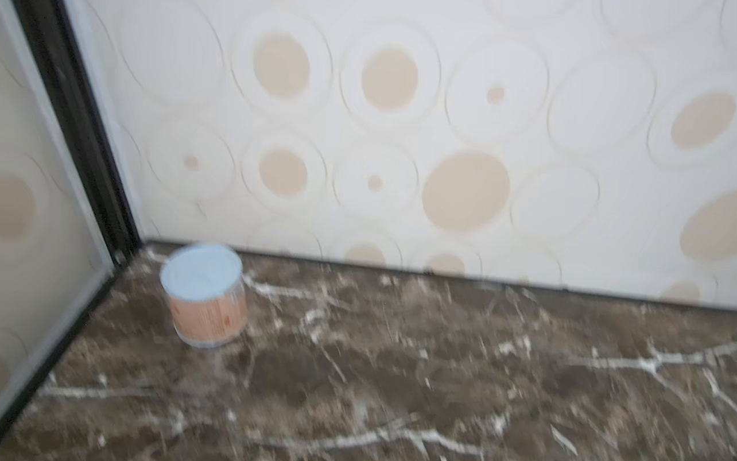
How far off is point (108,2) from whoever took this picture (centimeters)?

Roughly 38 centimeters.

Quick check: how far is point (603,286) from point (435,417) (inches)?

Somewhere around 14 inches.

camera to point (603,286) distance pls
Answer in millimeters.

Point (603,286) sits about 552 millimeters away.

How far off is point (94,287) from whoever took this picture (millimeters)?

Somewhere near 473 millimeters.

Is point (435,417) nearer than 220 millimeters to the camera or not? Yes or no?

No

